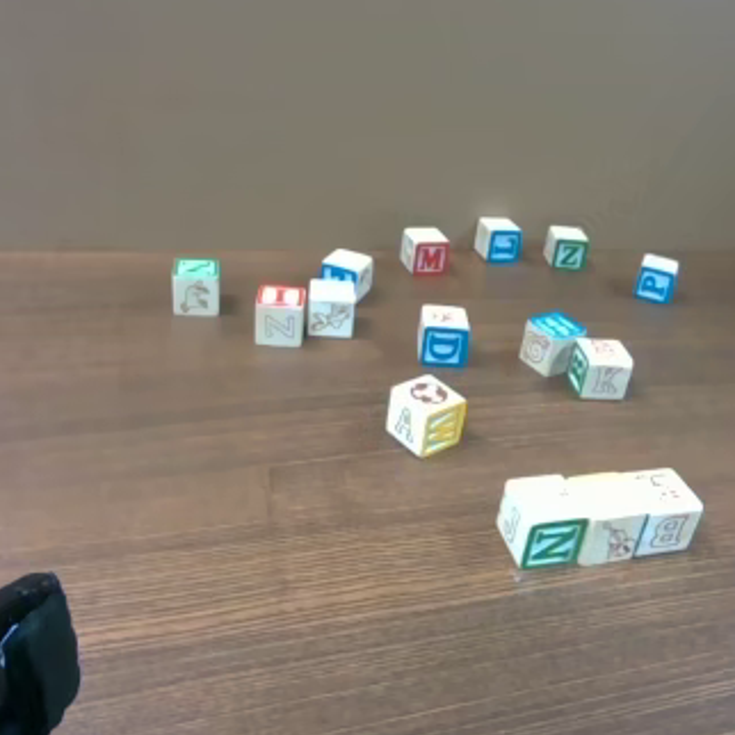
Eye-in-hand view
How far does the arm still need to advance before the fingertips are even with the football-and-O cube near (281, 302)?
370 mm
Would the plain cube near (332, 293) remain out ahead of the end effector after it moves 300 mm forward? Write 1 for yes and 0 for no.
1
left or right of the gripper, the plain cube near (332, 293)?
left
Quick one: lateral offset from the jaws to the football-and-O cube near (281, 302)?
left by 97 mm
